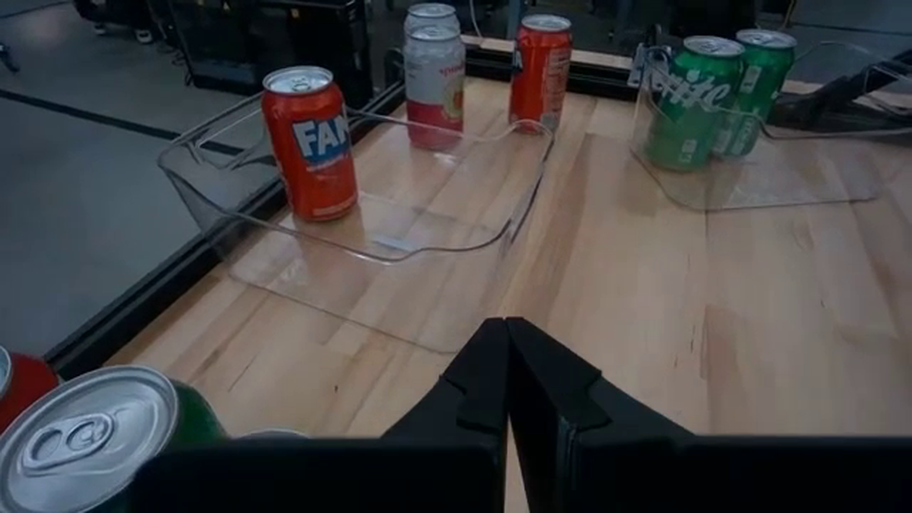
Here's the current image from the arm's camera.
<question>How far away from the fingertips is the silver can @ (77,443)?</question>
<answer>14.1 centimetres.</answer>
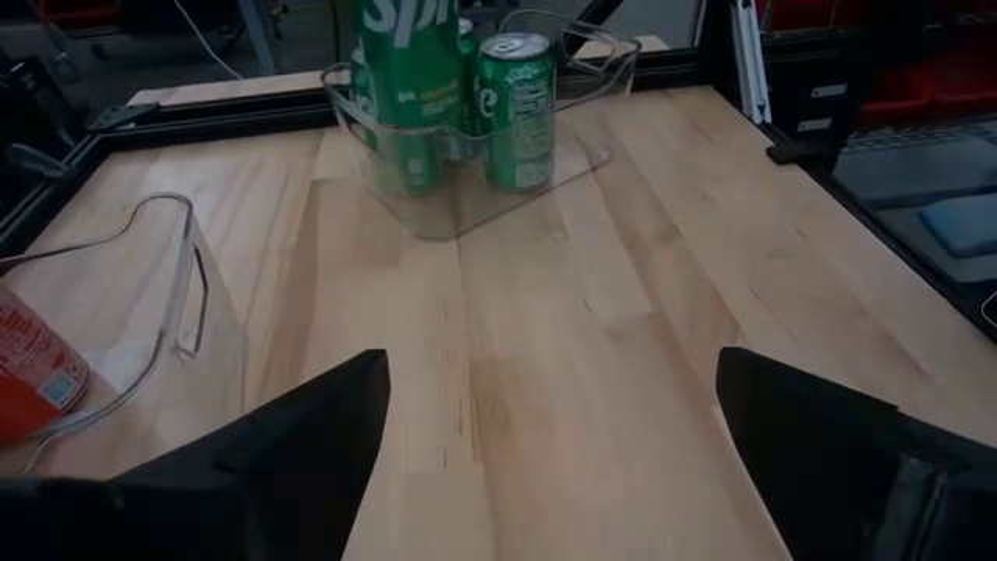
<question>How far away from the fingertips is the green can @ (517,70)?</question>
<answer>32.3 centimetres.</answer>
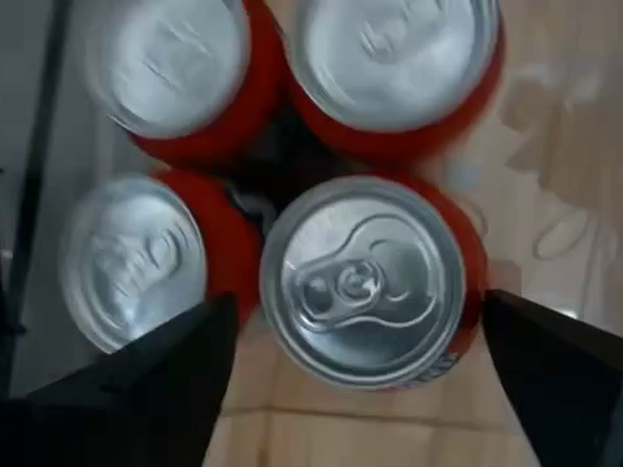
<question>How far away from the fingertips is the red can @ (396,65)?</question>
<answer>6.1 centimetres.</answer>
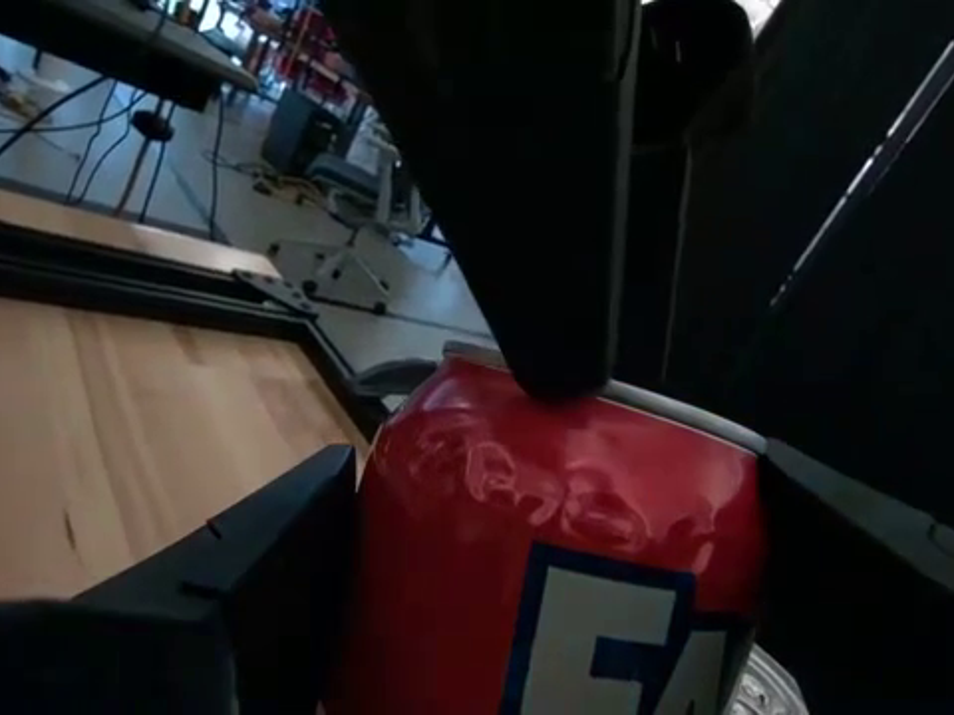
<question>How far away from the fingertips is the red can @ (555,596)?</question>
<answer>3.5 centimetres.</answer>
